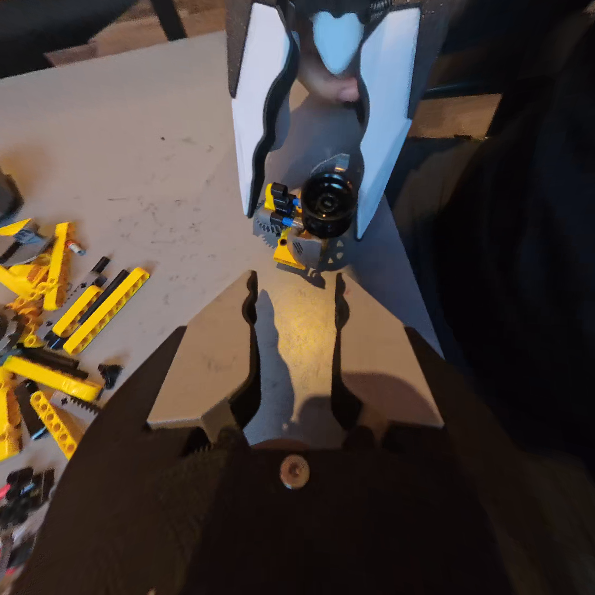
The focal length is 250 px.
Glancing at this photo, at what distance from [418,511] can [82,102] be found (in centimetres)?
38.4

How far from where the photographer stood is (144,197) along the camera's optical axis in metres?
0.21

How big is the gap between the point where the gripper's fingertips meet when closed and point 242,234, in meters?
0.07

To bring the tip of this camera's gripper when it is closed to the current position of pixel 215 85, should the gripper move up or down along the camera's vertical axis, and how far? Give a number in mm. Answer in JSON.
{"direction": "up", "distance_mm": 188}

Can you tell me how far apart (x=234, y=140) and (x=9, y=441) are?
0.862ft

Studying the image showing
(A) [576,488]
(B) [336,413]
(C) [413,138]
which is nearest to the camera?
(B) [336,413]

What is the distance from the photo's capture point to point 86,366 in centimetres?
16.9

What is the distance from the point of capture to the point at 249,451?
2.26 inches

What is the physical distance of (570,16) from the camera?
0.24 meters

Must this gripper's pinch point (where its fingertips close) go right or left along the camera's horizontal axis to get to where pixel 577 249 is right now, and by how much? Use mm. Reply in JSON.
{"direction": "right", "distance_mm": 154}

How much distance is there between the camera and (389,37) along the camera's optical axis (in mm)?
114

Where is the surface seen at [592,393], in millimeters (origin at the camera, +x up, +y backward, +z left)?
(-56, -147, -173)

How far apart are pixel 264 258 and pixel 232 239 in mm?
30

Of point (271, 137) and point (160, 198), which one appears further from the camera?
point (160, 198)

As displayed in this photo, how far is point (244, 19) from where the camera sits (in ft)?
0.42

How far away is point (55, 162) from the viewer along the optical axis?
8.83 inches

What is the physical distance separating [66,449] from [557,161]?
0.34 metres

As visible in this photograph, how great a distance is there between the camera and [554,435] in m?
0.20

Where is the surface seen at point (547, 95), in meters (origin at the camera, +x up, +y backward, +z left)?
(0.133, -0.164, -0.165)

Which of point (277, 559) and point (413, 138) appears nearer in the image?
point (277, 559)

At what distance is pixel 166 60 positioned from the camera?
0.833ft

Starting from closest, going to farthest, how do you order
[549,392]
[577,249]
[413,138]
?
[577,249] → [549,392] → [413,138]

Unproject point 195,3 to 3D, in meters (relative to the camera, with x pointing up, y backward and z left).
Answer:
(1.585, -1.347, 0.553)

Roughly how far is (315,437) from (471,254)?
0.18 m

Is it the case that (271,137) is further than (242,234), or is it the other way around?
(242,234)

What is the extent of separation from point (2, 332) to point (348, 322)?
0.711ft

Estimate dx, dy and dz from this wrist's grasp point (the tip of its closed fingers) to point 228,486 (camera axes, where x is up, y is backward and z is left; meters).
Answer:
(-0.051, 0.105, 0.013)
